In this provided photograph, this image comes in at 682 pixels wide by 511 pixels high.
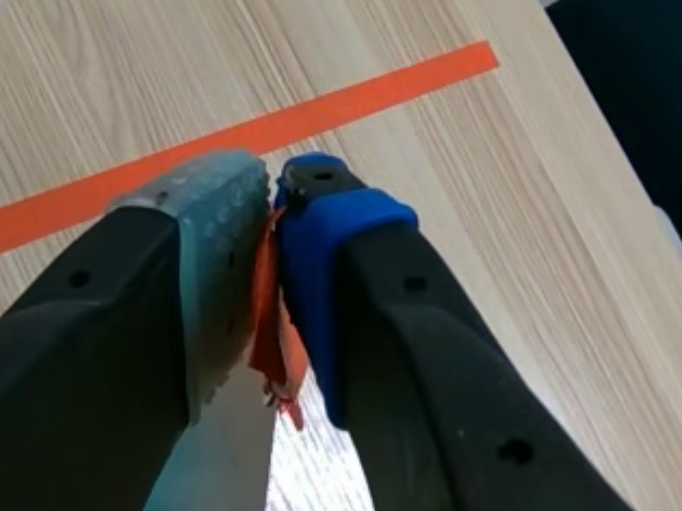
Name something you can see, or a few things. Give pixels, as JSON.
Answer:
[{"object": "strip", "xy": [217, 462]}]

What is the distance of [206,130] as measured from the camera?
0.437 meters

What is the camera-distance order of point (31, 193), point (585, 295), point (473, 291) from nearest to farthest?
point (31, 193) → point (473, 291) → point (585, 295)

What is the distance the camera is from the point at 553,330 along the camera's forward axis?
1.648ft

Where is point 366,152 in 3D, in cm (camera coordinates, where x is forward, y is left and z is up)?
(47.6, -1.5, 5.9)

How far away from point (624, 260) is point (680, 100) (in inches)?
4.87

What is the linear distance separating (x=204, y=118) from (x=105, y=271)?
356 millimetres

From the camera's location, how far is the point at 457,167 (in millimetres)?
502

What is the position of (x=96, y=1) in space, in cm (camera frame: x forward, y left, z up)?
(42.7, 12.6, 13.1)

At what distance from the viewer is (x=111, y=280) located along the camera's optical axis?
0.091 m

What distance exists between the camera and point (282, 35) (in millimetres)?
470

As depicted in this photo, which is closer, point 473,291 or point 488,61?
point 473,291

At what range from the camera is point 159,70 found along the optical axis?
433 mm

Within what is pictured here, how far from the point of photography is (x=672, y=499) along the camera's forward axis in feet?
1.672

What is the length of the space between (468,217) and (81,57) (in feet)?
0.762

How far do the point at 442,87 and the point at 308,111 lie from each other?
0.095m

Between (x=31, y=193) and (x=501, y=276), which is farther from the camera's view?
(x=501, y=276)

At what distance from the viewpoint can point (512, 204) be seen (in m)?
0.513
